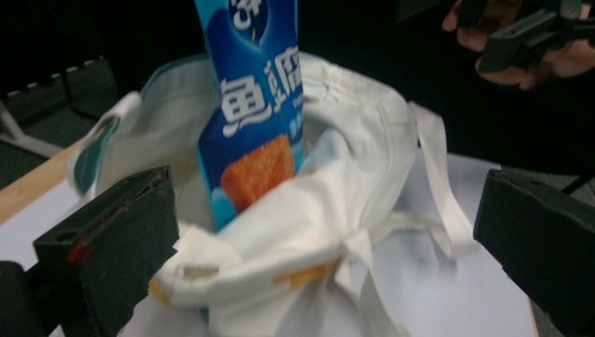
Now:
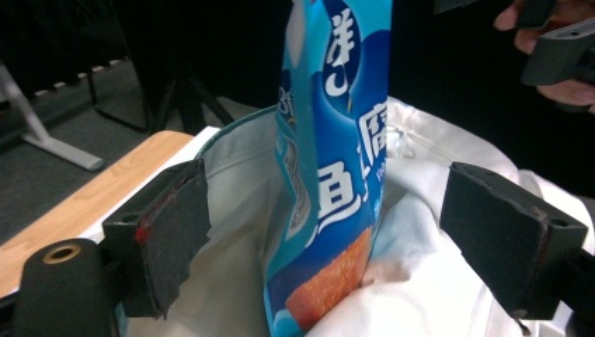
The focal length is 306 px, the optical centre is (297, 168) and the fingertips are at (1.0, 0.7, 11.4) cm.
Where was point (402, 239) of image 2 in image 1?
[319, 155]
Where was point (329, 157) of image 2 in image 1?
[240, 72]
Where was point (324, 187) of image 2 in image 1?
[241, 95]
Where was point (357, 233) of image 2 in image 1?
[272, 135]
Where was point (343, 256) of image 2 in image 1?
[262, 150]
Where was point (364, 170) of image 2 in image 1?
[278, 95]
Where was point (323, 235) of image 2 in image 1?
[244, 130]
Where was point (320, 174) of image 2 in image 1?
[234, 84]
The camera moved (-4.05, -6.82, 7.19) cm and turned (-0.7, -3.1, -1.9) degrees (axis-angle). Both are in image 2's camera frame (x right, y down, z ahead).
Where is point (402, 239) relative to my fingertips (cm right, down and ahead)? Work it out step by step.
Match in image 1: (319, 155)
Lens distortion: small
With the camera's turn undone = (319, 155) rotated by (0.7, 3.1, 1.9) degrees = (336, 152)
Parallax in y = 152 - 239 = -87 px
Pixels from centre = 152 - 168 = -16 px
Depth = (focal length · move down - pixels from centre · move ahead) / parallax = (306 · (-6.82) - (-16) · 7.19) / (-87) = (-2086.92 - (-115.04)) / (-87) = -1971.88 / (-87) = 22.7 cm
Right of the camera = (x - centre x) · depth / focal length = (402 - 297) · 22.7 / 306 = 7.8 cm
Down from the camera = (y - centre y) · depth / focal length = (239 - 168) · 22.7 / 306 = 5.3 cm
From the fingertips = (right, down, depth) - fingertips = (7.8, 5.3, 22.7) - (1.0, 0.7, 11.4) = (6.8, 4.6, 11.3) cm
Would closing now pinch that exact spot? no
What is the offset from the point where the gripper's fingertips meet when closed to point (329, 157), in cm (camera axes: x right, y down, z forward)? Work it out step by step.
Match in image 1: (240, 72)
Lens distortion: small
With the camera's turn undone = (240, 72) rotated by (0.7, 3.1, 1.9) degrees = (260, 67)
Parallax in y = 67 - 157 = -90 px
Pixels from centre = 67 - 168 = -101 px
Depth = (focal length · move down - pixels from centre · move ahead) / parallax = (306 · (-6.82) - (-101) · 7.19) / (-90) = (-2086.92 - (-726.19)) / (-90) = -1360.73 / (-90) = 15.1 cm
Right of the camera = (x - centre x) · depth / focal length = (329 - 297) · 15.1 / 306 = 1.6 cm
Down from the camera = (y - centre y) · depth / focal length = (157 - 168) · 15.1 / 306 = -0.5 cm
From the fingertips = (right, down, depth) - fingertips = (1.6, -0.5, 15.1) - (1.0, 0.7, 11.4) = (0.6, -1.2, 3.7) cm
Would closing now pinch that exact spot? no
